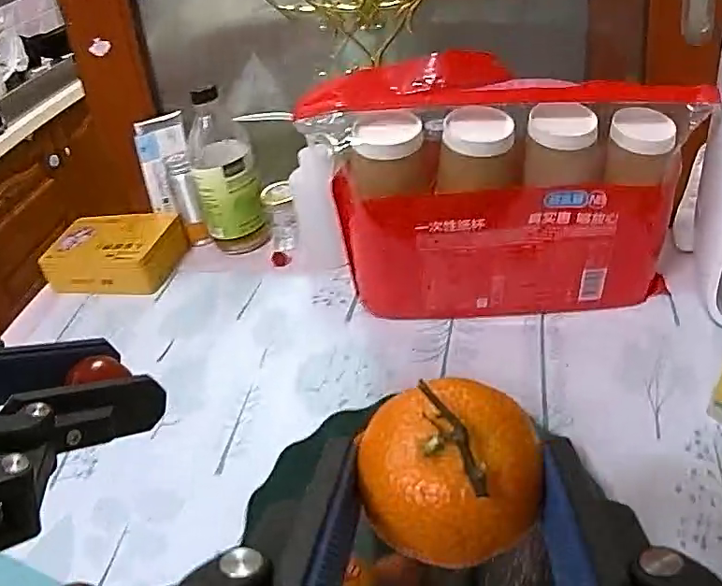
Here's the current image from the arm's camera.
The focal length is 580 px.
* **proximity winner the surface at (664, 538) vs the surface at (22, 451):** The surface at (22, 451).
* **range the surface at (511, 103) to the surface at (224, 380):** 0.341 m.
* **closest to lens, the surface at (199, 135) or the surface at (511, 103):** The surface at (511, 103).
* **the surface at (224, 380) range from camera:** 0.509 m.
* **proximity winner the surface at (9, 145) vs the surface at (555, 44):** The surface at (555, 44).
